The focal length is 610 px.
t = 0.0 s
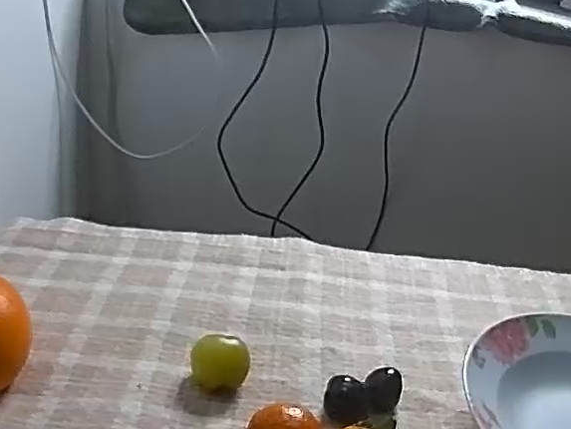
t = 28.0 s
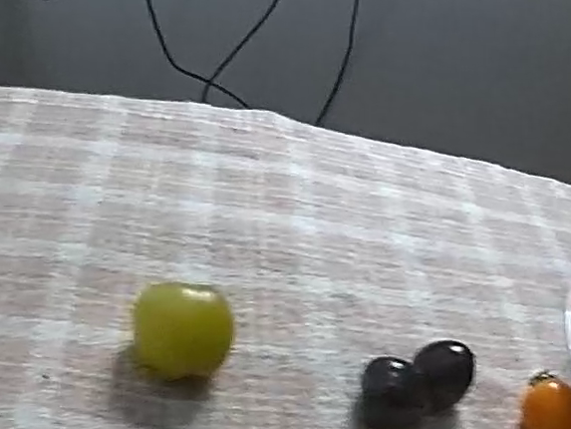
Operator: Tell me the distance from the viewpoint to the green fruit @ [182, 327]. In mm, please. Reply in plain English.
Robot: The green fruit @ [182, 327] lies at roughly 189 millimeters from the camera.
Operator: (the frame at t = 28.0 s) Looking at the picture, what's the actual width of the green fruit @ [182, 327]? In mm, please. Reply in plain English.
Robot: Measured across, the green fruit @ [182, 327] comes to 33 millimeters.
